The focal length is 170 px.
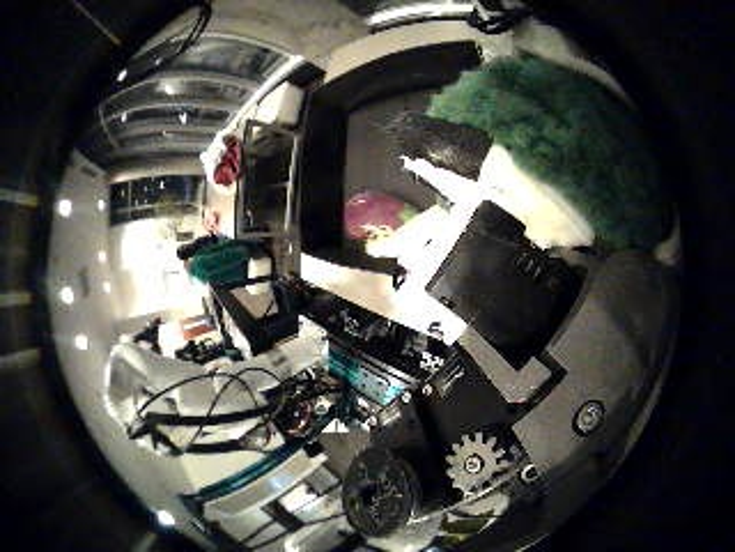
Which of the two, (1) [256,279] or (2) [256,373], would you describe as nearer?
(2) [256,373]

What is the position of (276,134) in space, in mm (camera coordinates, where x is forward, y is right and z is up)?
(1637, -1079, 1704)

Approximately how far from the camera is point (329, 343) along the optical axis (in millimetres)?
500

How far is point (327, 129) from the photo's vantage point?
0.349 meters

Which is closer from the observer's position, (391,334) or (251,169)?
(391,334)

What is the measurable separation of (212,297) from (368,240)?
1.379 m

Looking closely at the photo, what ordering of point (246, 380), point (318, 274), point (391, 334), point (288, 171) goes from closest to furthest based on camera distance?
point (246, 380), point (318, 274), point (391, 334), point (288, 171)

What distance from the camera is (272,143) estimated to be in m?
1.709

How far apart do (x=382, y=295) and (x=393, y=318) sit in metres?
0.066

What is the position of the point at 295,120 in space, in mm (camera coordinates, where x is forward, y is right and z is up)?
(1299, -686, 1510)

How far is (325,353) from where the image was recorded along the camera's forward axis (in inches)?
19.79

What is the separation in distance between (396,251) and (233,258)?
6.648 ft

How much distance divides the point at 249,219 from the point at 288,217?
1.302 meters

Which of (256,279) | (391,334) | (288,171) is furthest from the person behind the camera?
(288,171)

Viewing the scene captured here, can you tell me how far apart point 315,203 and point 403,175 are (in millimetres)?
206

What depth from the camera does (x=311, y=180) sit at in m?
0.358

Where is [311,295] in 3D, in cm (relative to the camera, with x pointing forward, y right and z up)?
(137.6, -43.0, -19.1)

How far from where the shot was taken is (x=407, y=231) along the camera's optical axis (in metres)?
0.291

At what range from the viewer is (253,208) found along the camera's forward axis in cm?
210.6

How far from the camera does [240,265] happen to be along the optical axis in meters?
1.727

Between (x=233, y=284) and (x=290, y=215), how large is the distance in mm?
771

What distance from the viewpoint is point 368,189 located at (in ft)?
1.294

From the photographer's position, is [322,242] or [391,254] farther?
[322,242]
